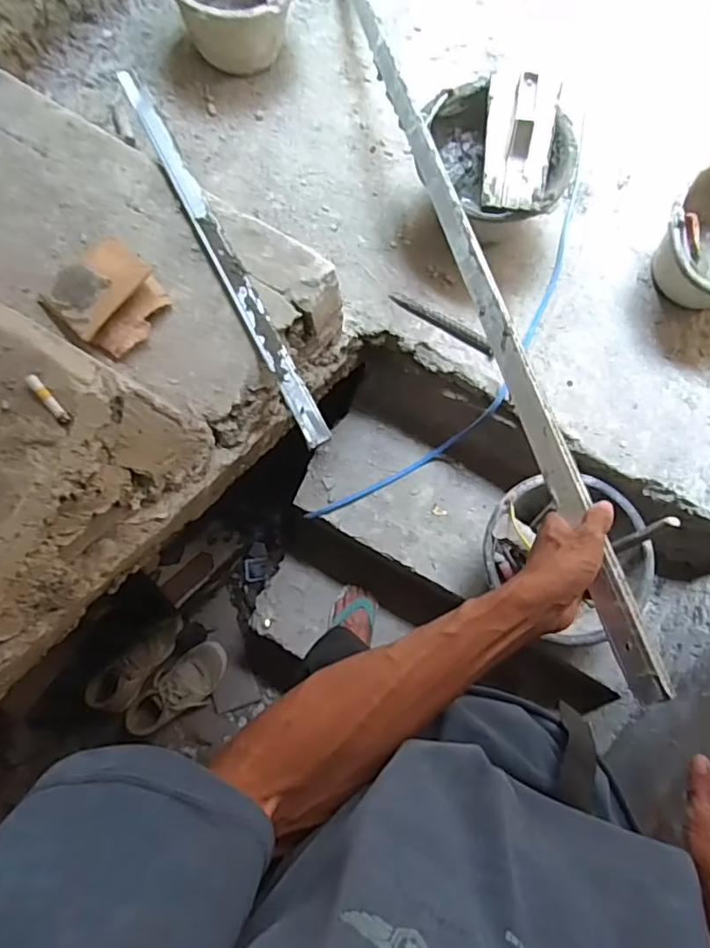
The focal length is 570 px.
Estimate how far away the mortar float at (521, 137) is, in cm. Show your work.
Edge pixels: (523, 66), (503, 210)
Real span ~ 22.4 cm
Span in pixels = sqrt((523 - 503)**2 + (210 - 66)**2) = 145 px
Depth = focal length * real span / span in pixels = 570 * 22.4 / 145 = 88.1 cm
